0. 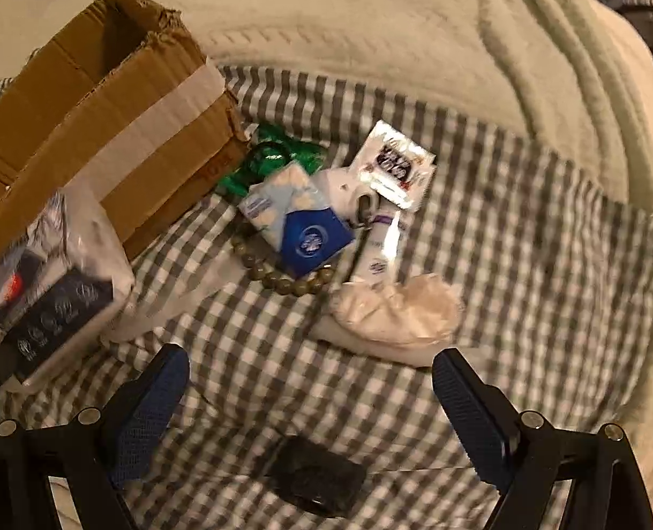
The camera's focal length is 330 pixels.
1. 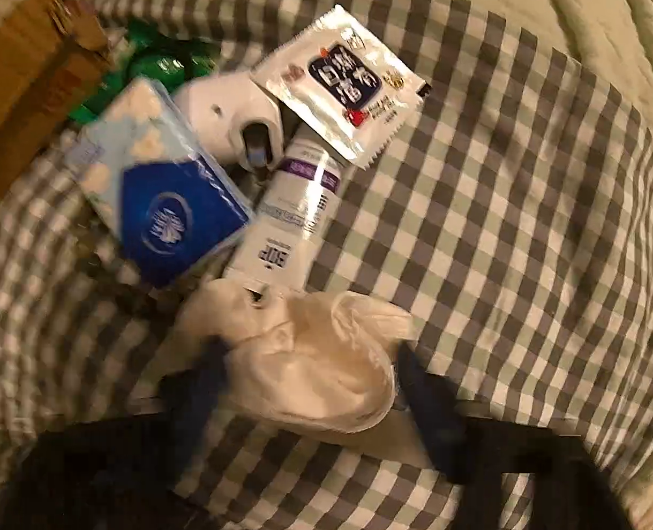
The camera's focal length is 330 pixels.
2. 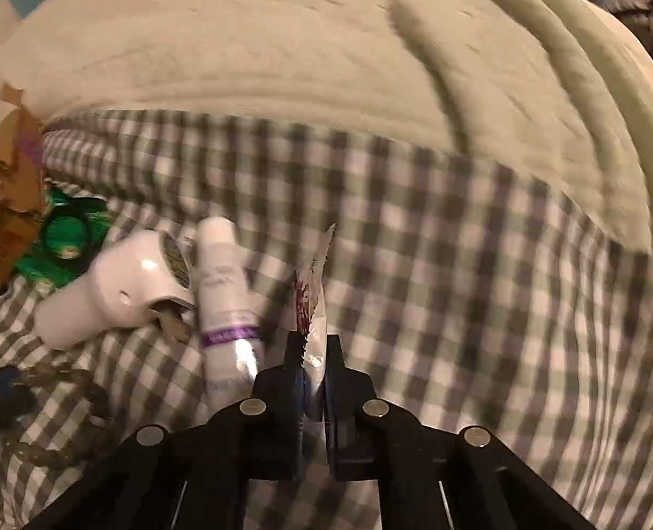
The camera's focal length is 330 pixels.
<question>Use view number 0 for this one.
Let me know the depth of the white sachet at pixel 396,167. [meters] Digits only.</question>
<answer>0.248</answer>
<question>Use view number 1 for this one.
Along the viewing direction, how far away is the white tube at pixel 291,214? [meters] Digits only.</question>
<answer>0.132</answer>
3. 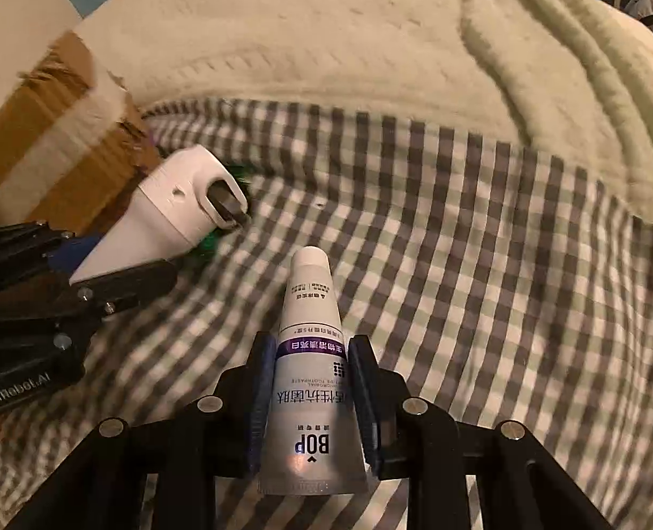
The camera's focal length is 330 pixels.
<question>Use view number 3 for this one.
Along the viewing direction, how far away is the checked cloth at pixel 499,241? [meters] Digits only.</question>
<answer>0.183</answer>
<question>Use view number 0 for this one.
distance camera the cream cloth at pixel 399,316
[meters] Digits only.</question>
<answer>0.211</answer>
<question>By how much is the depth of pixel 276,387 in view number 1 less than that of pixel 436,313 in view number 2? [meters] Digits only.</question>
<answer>0.033</answer>
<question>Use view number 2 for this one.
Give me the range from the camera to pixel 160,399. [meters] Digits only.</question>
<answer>0.128</answer>
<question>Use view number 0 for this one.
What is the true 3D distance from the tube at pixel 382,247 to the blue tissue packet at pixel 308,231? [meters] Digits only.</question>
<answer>0.057</answer>
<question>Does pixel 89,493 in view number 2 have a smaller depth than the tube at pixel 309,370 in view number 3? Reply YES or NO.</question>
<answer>YES.</answer>
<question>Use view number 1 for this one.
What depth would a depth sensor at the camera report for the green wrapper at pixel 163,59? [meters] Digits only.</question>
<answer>0.133</answer>
